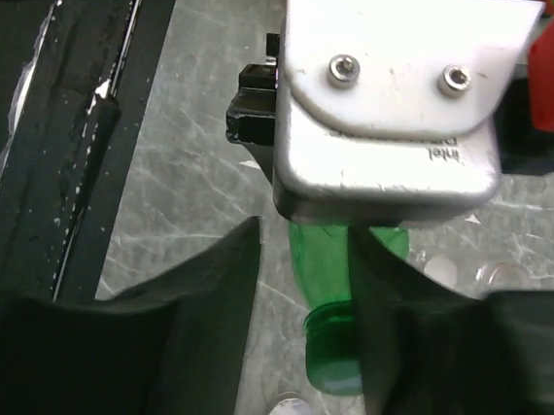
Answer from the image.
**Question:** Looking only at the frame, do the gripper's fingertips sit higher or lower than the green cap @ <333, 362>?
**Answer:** higher

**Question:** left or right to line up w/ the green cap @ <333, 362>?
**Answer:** right

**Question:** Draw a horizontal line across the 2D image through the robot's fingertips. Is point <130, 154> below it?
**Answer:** no

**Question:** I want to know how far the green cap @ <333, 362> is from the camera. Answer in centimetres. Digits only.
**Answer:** 12.1

